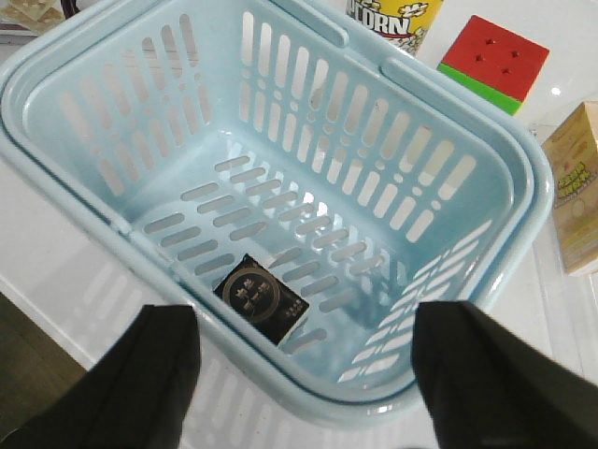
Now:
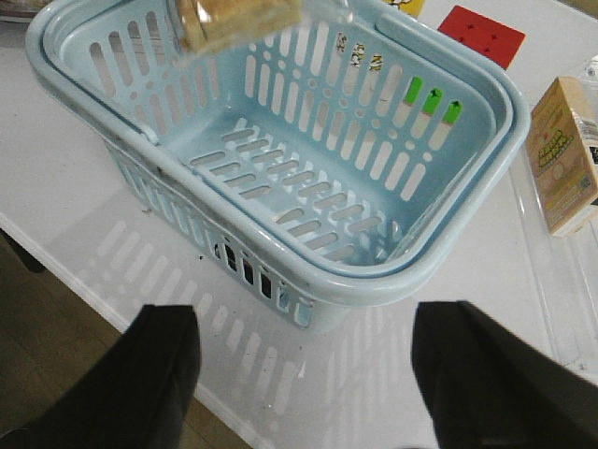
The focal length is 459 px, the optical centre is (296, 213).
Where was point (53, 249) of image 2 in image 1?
[36, 297]
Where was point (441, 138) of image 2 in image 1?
[451, 190]
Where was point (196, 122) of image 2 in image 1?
[187, 150]
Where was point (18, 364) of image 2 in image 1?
[24, 357]
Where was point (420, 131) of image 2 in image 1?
[428, 179]
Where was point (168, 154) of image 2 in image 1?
[141, 250]
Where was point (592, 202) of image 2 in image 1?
out of view
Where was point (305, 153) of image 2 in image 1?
[304, 183]
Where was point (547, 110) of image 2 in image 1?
[569, 137]
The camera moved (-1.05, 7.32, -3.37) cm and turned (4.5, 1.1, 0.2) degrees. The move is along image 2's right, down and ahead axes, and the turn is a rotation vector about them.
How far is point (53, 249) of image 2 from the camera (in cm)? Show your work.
In image 1: (36, 297)
Lens distortion: small
Corrected for the turn = (36, 297) rotated by (-4.5, -1.1, -0.2) degrees = (20, 337)
Shift in y = 337 - 249 = 88 px
Pixels from centre = 337 - 213 = 124 px
Depth = (focal length * move down - pixels from centre * move ahead) / shift = (459 * 7.32 - 124 * (-3.37)) / 88 = (3359.88 - (-417.88)) / 88 = 3777.76 / 88 = 42.9 cm
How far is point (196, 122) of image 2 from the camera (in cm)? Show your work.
In image 1: (187, 150)
Lens distortion: small
Corrected for the turn = (187, 150) rotated by (-4.5, -1.1, -0.2) degrees = (178, 187)
Shift in y = 187 - 122 = 65 px
Pixels from centre = 187 - 213 = -26 px
Depth = (focal length * move down - pixels from centre * move ahead) / shift = (459 * 7.32 - (-26) * (-3.37)) / 65 = (3359.88 - 87.62) / 65 = 3272.26 / 65 = 50.3 cm
